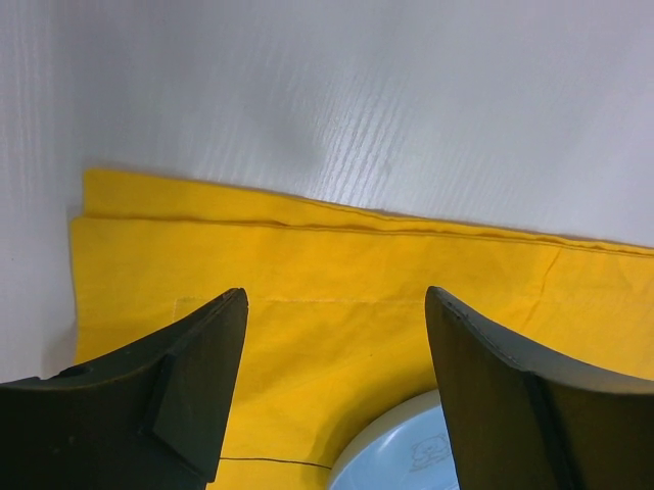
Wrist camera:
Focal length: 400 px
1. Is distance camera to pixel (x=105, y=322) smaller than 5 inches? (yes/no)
no
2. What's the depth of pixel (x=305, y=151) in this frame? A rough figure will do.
approx. 7 inches
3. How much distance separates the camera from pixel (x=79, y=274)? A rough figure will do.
approx. 7 inches
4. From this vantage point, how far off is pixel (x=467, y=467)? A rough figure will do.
approx. 4 inches
